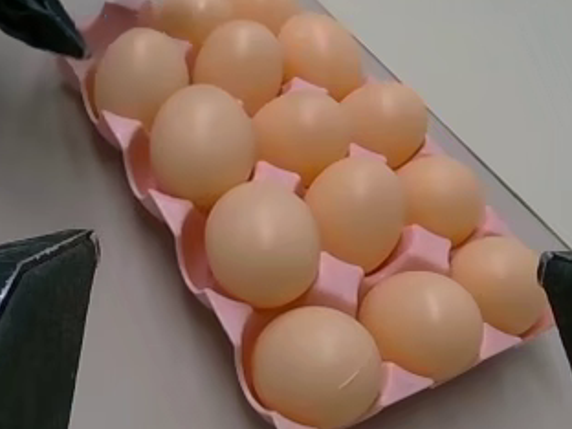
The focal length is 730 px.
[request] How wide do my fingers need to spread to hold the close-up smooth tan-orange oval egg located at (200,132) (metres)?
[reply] It measures about 0.038 m.
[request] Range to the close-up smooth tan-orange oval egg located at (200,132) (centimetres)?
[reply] I'd say 26.2 cm.
